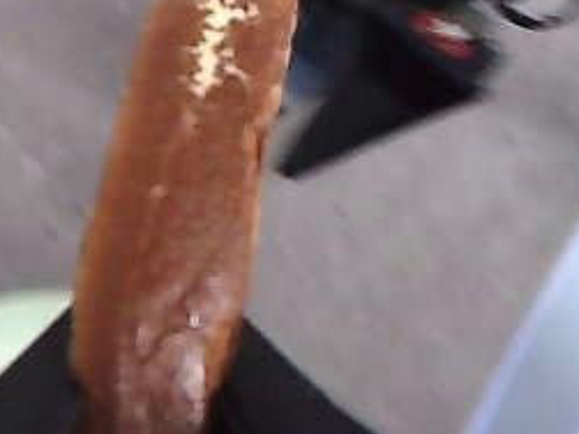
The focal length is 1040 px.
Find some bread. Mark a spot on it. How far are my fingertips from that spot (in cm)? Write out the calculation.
Where the fingertips would meet: at (148, 319), depth ≈ 13.3 cm
Bread: at (169, 234), depth ≈ 9.6 cm
Ahead = object depth - fingertip depth = 9.6 - 13.3 = -3.7 cm
Right of the fingertips ≈ 0.2 cm
Down from the fingertips ≈ -1.5 cm
Straight-line distance = sqrt(ahead^2 + right^2 + down^2) = sqrt((-3.7)^2 + 0.2^2 + (-1.5)^2) = 4.0 cm
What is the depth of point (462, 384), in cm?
57.9
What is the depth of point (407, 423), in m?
0.557
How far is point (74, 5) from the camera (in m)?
0.767
